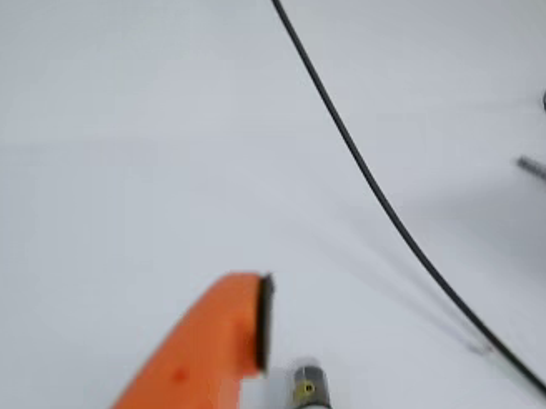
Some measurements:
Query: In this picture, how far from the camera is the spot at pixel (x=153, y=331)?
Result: Around 35.0 cm.
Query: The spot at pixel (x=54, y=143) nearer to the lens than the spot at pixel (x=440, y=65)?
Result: Yes.
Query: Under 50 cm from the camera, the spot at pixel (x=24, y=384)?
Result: Yes.
